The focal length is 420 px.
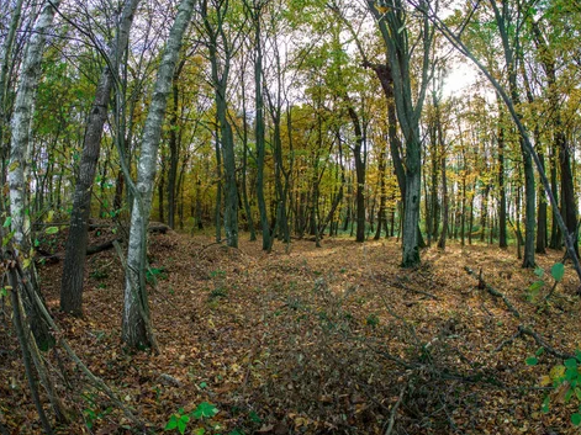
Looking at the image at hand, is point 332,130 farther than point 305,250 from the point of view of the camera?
Yes

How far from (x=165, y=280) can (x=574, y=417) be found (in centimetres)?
916

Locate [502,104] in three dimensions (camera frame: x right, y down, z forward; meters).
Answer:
(7.92, -4.22, 16.30)

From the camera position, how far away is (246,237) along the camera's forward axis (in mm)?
26014

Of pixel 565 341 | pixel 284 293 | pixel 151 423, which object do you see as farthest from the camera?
pixel 284 293

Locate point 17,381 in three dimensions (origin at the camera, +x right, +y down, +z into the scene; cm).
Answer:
(-260, 157, 383)

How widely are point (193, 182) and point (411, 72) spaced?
56.0ft

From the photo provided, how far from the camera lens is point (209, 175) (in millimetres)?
27899

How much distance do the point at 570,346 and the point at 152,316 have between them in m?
7.08

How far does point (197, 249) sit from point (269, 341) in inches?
287

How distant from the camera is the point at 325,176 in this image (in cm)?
2619

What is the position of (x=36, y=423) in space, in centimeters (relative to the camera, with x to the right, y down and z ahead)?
(-224, 181, 351)

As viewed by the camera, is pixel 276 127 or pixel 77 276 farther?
pixel 276 127

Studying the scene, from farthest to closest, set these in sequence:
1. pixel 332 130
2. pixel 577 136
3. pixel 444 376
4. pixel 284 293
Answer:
pixel 332 130 > pixel 577 136 > pixel 284 293 > pixel 444 376

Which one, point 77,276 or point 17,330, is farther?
point 77,276

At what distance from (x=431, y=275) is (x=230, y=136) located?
8.96 metres

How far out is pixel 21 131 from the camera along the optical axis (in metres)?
4.98

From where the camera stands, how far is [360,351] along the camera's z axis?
5492 millimetres

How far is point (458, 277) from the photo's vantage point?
37.5ft

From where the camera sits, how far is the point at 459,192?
28.2 m

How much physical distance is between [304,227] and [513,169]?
47.4ft

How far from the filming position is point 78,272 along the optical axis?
7093mm

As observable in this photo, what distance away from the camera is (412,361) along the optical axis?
5.44 m
